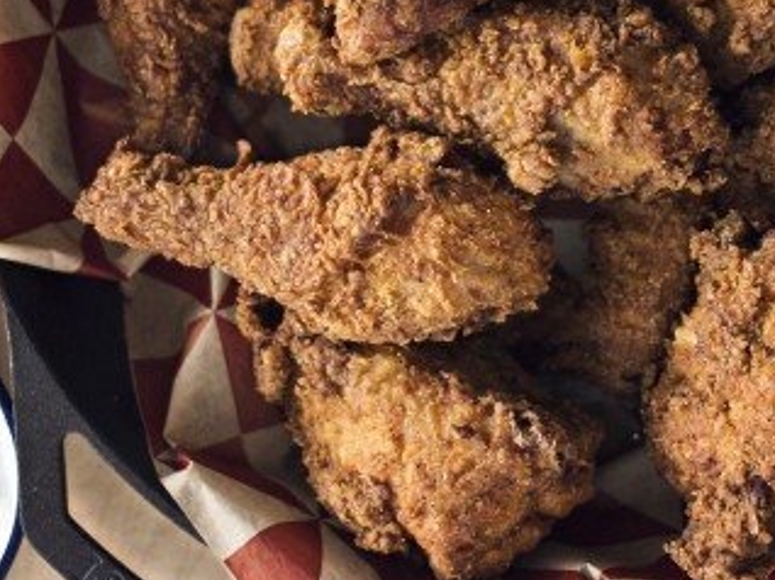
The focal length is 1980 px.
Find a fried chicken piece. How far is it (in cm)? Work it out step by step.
Location: (510, 88)
Edge pixels: (232, 35), (725, 127)
Span in the image = √((725 - 232)² + (127 - 35)²) = 502 px
True span ≈ 12.5 cm
Distance from the camera = focal length · true span / span in the image = 1980 · 12.5 / 502 = 49.3 cm
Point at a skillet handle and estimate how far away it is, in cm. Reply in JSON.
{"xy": [52, 483], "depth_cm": 50.8}
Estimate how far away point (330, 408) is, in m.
0.52
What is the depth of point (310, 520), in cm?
52.8
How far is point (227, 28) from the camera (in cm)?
53.4
